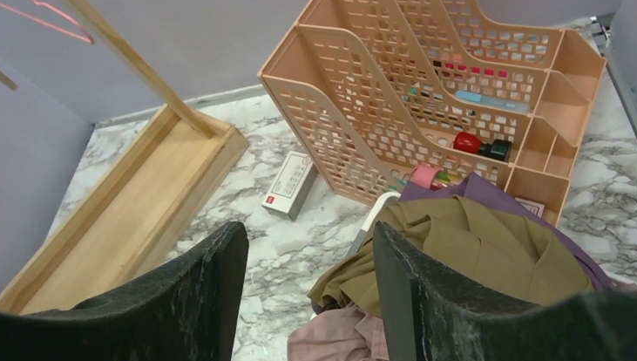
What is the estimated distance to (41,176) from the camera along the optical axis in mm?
882

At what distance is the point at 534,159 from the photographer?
0.52m

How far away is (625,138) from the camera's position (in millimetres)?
524

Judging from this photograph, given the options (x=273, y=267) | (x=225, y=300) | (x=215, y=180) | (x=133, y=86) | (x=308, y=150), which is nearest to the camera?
(x=225, y=300)

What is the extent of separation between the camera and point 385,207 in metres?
0.46

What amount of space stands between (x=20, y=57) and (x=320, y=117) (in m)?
0.79

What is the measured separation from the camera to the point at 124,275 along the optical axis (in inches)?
25.60

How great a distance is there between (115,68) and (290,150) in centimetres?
45.6

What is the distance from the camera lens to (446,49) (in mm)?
567

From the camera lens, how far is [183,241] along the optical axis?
69.5 centimetres

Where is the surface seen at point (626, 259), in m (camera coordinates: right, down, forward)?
(0.375, 0.096, 0.450)

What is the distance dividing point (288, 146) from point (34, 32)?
1.879 ft

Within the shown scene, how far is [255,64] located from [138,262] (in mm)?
446

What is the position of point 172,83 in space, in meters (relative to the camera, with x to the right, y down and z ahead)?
(-0.332, -0.221, 0.859)

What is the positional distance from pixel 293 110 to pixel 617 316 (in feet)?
1.41

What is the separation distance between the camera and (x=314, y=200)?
2.107 feet

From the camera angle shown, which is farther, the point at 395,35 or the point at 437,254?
the point at 395,35

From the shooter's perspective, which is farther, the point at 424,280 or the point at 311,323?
the point at 311,323

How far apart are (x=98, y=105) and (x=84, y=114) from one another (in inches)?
2.75

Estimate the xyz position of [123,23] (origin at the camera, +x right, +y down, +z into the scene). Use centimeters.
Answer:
(-37.7, -30.2, 72.8)

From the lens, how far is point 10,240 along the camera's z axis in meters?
0.80

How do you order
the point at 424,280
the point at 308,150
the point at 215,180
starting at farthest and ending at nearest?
the point at 215,180 > the point at 308,150 > the point at 424,280

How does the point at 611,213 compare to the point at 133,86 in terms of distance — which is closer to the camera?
the point at 611,213
